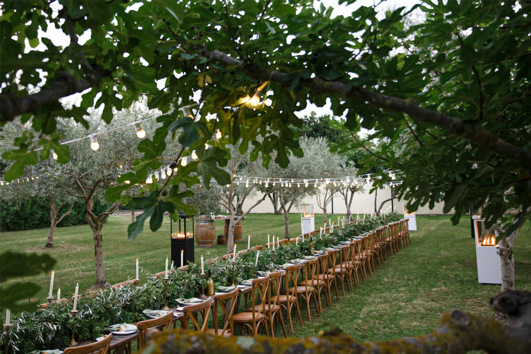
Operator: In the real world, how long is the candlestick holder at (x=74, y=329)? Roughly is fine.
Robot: 33 cm.
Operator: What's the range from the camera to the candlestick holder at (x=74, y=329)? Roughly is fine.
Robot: 496 cm.
